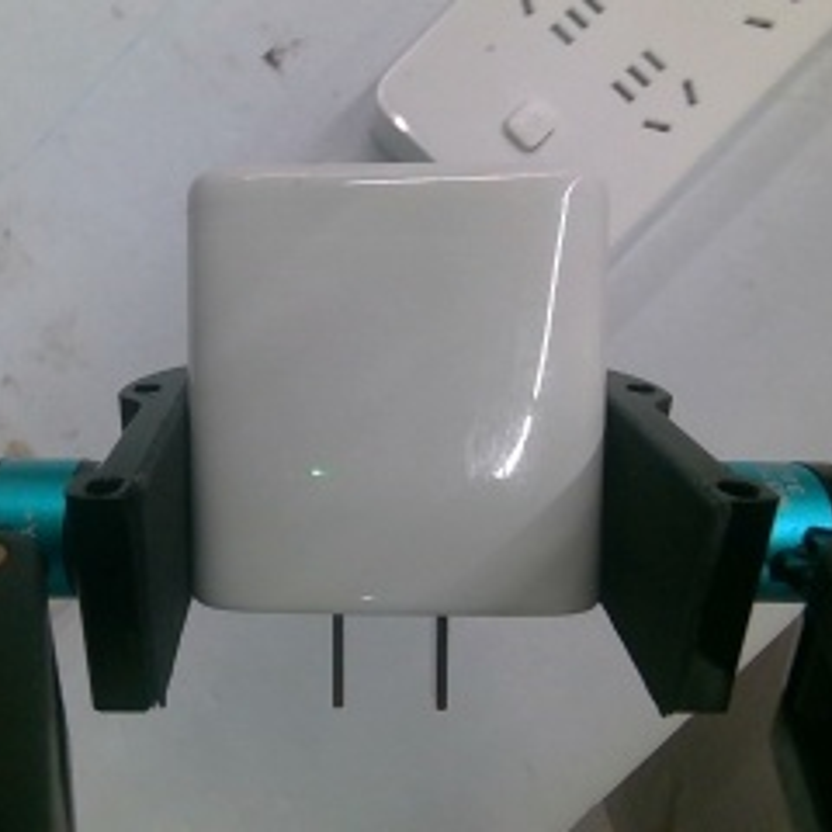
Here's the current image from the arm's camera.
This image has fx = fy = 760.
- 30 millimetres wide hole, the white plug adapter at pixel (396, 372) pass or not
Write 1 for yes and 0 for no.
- 0
